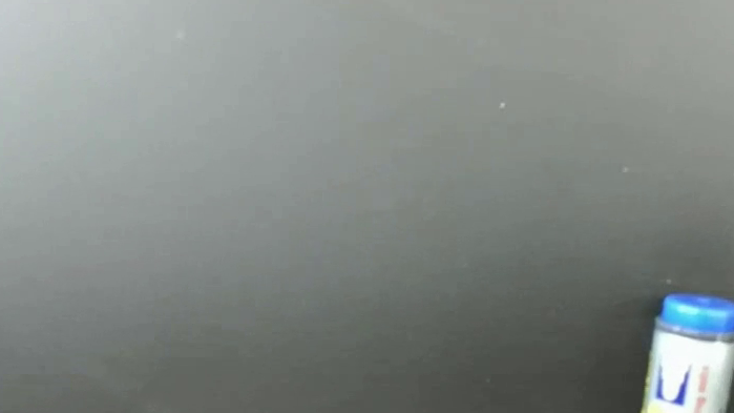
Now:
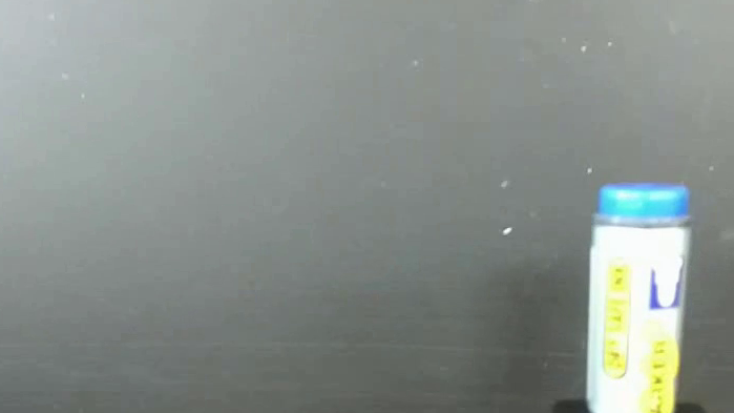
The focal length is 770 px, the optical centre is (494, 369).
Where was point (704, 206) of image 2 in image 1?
out of view
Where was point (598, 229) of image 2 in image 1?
moved
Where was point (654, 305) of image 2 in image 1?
moved
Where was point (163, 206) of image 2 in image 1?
out of view
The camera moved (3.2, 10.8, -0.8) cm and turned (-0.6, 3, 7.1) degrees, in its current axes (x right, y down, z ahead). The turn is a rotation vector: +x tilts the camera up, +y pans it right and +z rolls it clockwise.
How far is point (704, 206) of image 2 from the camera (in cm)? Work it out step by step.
In image 1: out of view, so can't triangulate
Depth: about 22.0 cm
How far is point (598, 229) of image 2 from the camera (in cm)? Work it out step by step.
In image 1: it moved, so can't triangulate
Depth: about 15.2 cm
